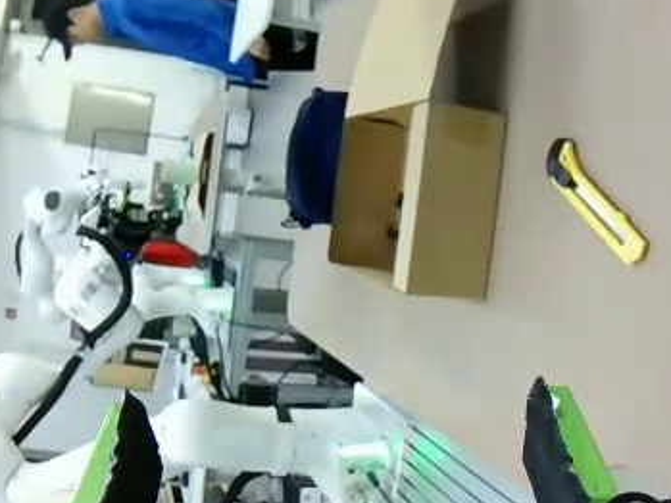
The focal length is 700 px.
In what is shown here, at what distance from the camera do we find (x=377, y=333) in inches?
36.29

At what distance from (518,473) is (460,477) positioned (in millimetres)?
371

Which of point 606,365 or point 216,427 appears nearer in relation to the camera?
point 606,365

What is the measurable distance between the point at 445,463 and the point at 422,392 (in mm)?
258

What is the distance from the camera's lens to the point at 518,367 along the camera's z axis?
604 millimetres

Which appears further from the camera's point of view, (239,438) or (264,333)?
(264,333)

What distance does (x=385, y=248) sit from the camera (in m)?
0.882

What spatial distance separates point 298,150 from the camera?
1037 millimetres

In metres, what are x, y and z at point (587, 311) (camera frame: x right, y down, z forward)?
(0.195, 0.049, 0.521)

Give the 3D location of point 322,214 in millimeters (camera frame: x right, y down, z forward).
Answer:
(-20, -55, 1032)

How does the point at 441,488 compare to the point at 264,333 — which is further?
the point at 264,333

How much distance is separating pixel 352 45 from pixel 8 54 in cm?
569.6

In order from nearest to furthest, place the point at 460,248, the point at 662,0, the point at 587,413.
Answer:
the point at 662,0 < the point at 587,413 < the point at 460,248

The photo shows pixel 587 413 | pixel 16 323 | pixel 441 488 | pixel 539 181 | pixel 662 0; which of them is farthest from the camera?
pixel 16 323

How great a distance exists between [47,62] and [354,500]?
19.076 ft

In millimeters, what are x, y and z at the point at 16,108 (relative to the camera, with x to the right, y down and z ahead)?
(-2885, -1258, 5787)

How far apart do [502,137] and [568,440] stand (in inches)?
22.41

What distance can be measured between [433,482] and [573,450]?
0.951 metres

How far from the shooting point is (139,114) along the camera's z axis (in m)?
6.014

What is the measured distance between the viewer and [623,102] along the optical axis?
0.492 metres

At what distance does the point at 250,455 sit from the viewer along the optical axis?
106.0 cm

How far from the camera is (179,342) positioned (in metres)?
3.175

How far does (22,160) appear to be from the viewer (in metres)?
5.819
